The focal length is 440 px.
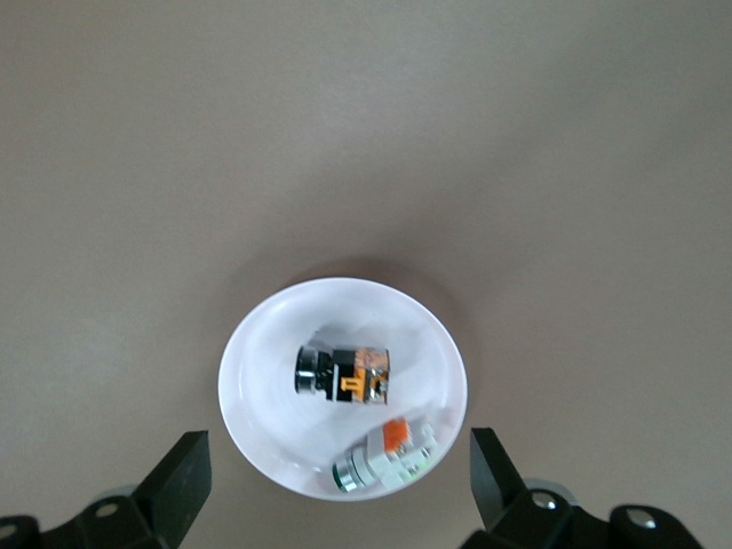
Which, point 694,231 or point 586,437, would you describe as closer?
point 694,231

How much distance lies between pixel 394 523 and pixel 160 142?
36.1cm

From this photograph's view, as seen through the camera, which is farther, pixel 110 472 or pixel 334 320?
pixel 110 472

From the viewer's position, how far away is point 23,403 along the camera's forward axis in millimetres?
354

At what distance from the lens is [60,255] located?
12.78 inches

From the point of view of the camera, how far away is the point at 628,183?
12.41 inches

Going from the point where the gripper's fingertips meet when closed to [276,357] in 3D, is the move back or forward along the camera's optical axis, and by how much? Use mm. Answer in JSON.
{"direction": "forward", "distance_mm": 177}

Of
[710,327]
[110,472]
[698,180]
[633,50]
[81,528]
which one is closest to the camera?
[81,528]

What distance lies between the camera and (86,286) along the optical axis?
331 mm

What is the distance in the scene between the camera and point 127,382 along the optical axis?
13.81 inches

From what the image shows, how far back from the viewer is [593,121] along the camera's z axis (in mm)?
305

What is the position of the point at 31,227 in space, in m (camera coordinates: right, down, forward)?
(-0.246, -0.036, 0.319)

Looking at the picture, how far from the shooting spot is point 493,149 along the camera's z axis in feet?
1.01

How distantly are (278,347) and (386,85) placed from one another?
204 millimetres

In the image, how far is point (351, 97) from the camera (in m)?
0.30

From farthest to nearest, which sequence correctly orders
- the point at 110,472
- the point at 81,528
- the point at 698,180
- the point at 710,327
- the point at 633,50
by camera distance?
the point at 110,472, the point at 710,327, the point at 698,180, the point at 633,50, the point at 81,528

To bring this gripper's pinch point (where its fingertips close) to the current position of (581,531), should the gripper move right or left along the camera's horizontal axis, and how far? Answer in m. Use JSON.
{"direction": "right", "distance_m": 0.059}

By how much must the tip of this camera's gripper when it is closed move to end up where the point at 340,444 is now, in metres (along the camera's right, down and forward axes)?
(-0.012, 0.078, 0.197)

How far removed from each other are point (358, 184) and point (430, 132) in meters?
0.06

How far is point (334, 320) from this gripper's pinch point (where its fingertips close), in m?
0.17

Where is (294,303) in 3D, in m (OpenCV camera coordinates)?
(-0.055, 0.020, 0.328)

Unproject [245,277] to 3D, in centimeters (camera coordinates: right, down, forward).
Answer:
(-9.2, 0.1, 33.1)

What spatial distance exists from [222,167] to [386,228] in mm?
123

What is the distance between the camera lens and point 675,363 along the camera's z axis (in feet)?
1.15

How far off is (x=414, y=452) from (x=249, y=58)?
0.30 meters

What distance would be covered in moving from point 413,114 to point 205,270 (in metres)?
0.19

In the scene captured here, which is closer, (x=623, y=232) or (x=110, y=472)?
(x=623, y=232)
